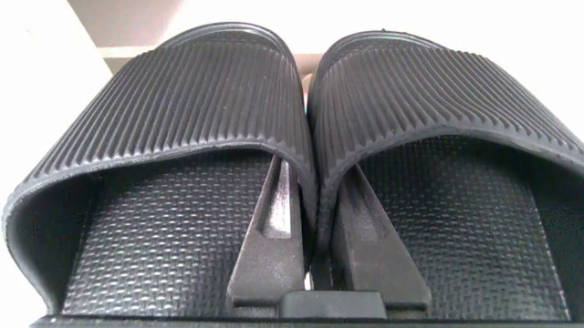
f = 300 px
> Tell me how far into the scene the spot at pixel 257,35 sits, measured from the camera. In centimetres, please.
The depth is 14 centimetres.
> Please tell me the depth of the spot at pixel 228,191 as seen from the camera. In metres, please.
0.11 metres or so.
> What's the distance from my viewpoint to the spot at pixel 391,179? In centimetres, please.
It's 11 centimetres away.
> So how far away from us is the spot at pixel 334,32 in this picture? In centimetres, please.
Roughly 28 centimetres.
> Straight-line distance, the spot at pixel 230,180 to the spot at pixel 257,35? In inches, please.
Close to 3 inches.
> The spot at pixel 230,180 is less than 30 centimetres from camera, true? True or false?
true
